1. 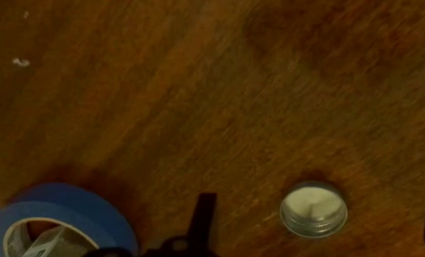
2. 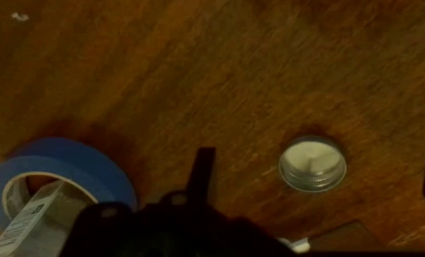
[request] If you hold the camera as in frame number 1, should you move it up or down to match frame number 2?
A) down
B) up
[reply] A)
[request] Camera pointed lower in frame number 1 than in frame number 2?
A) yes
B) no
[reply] B)
